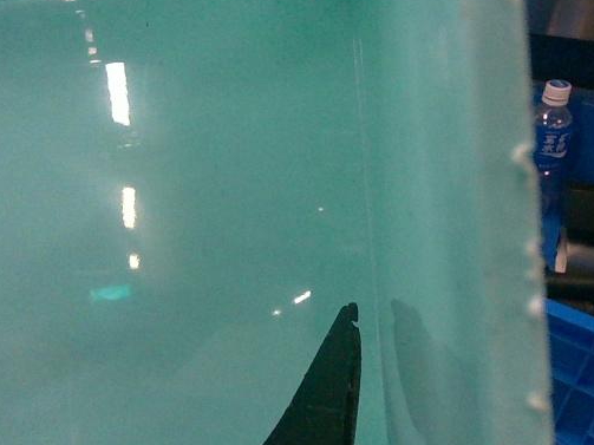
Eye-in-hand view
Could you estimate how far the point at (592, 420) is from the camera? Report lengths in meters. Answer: 0.397 m
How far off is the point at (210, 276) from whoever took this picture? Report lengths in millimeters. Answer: 161 mm
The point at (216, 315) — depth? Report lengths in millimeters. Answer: 163 mm
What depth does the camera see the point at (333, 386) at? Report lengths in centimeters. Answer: 7.6 cm
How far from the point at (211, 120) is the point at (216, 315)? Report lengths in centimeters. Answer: 6.5 cm
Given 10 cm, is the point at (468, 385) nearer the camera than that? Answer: yes
